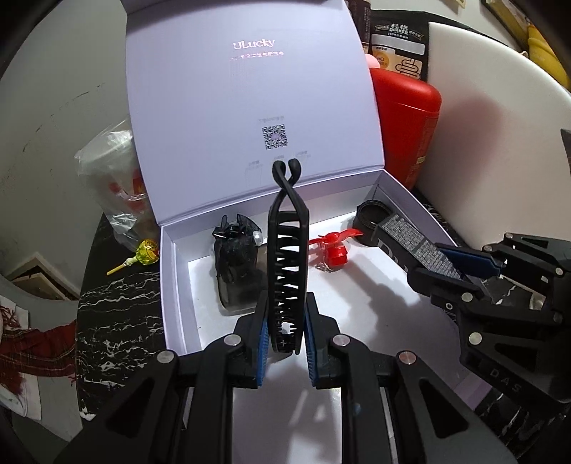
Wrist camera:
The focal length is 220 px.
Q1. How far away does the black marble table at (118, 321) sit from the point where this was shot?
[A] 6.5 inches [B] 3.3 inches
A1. [A]

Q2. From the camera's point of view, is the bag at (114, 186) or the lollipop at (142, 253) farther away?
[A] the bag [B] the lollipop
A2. [B]

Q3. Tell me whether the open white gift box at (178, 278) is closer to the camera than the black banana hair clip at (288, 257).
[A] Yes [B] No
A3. [B]

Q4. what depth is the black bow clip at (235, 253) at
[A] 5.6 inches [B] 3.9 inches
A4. [A]

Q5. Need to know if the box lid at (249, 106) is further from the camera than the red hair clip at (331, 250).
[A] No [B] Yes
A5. [A]

